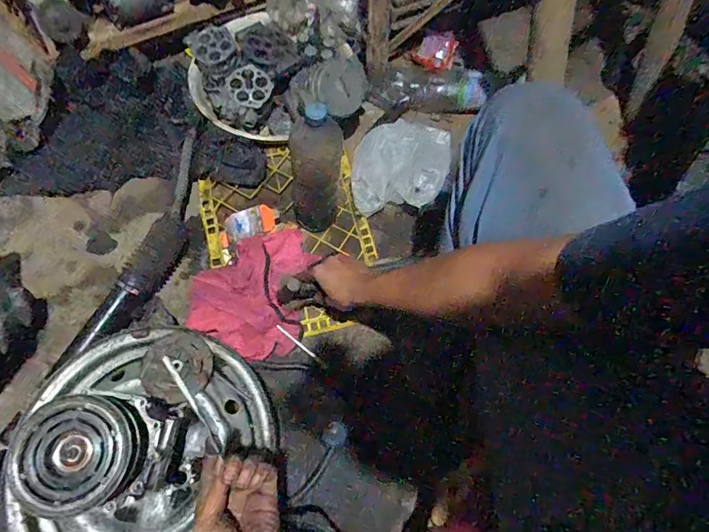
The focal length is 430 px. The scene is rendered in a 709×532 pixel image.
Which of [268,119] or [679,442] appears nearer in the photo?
[679,442]

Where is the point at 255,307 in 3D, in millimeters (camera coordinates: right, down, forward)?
(-178, 73, 757)

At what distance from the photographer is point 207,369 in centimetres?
61.5

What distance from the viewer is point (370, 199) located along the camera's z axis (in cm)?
86.6

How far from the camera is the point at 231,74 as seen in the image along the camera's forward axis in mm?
860

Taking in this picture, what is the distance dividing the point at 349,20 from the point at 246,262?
23.76 inches

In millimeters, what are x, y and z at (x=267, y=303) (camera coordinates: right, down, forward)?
(-159, 67, 769)

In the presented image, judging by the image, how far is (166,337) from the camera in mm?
629

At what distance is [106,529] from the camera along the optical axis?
20.98 inches

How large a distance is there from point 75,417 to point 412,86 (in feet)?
2.80

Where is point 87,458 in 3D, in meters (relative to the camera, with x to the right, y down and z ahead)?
(-0.264, 0.189, 0.411)

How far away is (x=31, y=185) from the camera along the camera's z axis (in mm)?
823

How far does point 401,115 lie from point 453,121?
118mm

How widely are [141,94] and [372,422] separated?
790 mm

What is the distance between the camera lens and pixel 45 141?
0.82m

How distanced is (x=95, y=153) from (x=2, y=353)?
42.5 centimetres

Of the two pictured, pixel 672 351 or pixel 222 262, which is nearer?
pixel 672 351

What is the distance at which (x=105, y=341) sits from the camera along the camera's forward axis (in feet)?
2.08

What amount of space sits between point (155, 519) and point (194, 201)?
55.4 centimetres

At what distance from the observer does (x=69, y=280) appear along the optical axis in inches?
30.93

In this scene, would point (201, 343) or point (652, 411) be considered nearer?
point (652, 411)

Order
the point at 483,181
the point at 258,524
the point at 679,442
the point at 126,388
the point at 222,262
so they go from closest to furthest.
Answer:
1. the point at 679,442
2. the point at 258,524
3. the point at 483,181
4. the point at 126,388
5. the point at 222,262

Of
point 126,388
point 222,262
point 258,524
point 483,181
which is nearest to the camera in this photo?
point 258,524
